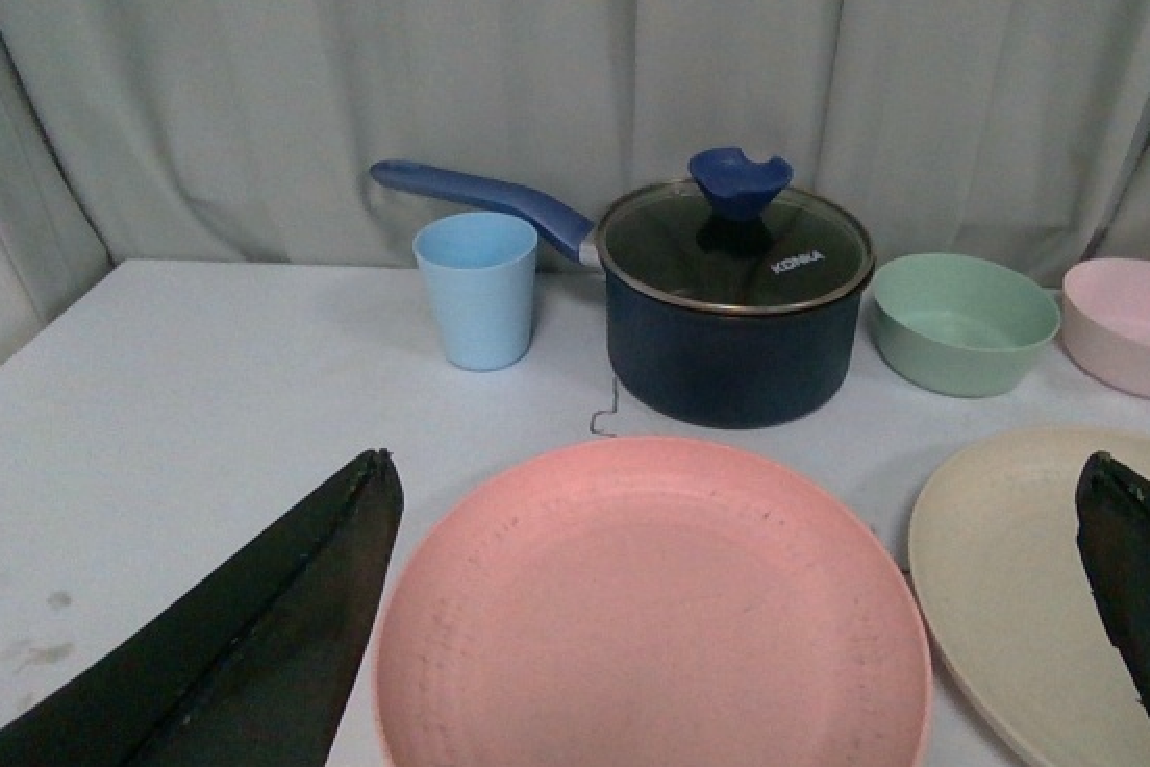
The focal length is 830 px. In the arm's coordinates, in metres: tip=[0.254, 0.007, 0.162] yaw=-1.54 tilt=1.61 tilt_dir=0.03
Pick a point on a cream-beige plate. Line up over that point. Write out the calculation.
Cream-beige plate: pixel (994, 561)
Going straight down, the gripper lands: below the picture
Error right in the picture ≈ 0.174 m
Error up in the picture ≈ 0.214 m
Picture right, in the arm's axes = (cos(yaw), sin(yaw)) = (cos(-1.54), sin(-1.54)) = (0.031, -1.000)
Picture up, in the arm's axes = (-sin(yaw), cos(yaw)) = (1.000, 0.031)
Move = error right × picture right + error up × picture up = 0.174 × (0.031, -1.000) + 0.214 × (1.000, 0.031) = (0.219, -0.167) m
Goal = tip + move = (0.254, 0.007) + (0.219, -0.167) = (0.473, -0.160) m
Distance to move = √(0.219² + (-0.167)²) = 0.275 m
Lined up before the move (within 0.02 m)? 0.275 ≥ 0.02, so no
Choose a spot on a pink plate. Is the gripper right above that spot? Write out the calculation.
Pink plate: pixel (634, 603)
Going straight down, the gripper lands: below the picture
Error right in the picture ≈ -0.003 m
Error up in the picture ≈ 0.192 m
Picture right, in the arm's axes = (cos(yaw), sin(yaw)) = (cos(-1.54), sin(-1.54)) = (0.031, -1.000)
Picture up, in the arm's axes = (-sin(yaw), cos(yaw)) = (1.000, 0.031)
Move = error right × picture right + error up × picture up = -0.003 × (0.031, -1.000) + 0.192 × (1.000, 0.031) = (0.192, 0.009) m
Goal = tip + move = (0.254, 0.007) + (0.192, 0.009) = (0.446, 0.016) m
Distance to move = √(0.192² + 0.009²) = 0.192 m
Lined up (within 0.02 m)? 0.192 ≥ 0.02, so no
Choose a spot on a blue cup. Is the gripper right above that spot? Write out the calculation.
Blue cup: pixel (476, 313)
Going straight down, the gripper lands: below the picture
Error right in the picture ≈ -0.103 m
Error up in the picture ≈ 0.363 m
Picture right, in the arm's axes = (cos(yaw), sin(yaw)) = (cos(-1.54), sin(-1.54)) = (0.031, -1.000)
Picture up, in the arm's axes = (-sin(yaw), cos(yaw)) = (1.000, 0.031)
Move = error right × picture right + error up × picture up = -0.103 × (0.031, -1.000) + 0.363 × (1.000, 0.031) = (0.360, 0.114) m
Goal = tip + move = (0.254, 0.007) + (0.360, 0.114) = (0.614, 0.121) m
Distance to move = √(0.360² + 0.114²) = 0.378 m
Lined up (within 0.02 m)? 0.378 ≥ 0.02, so no
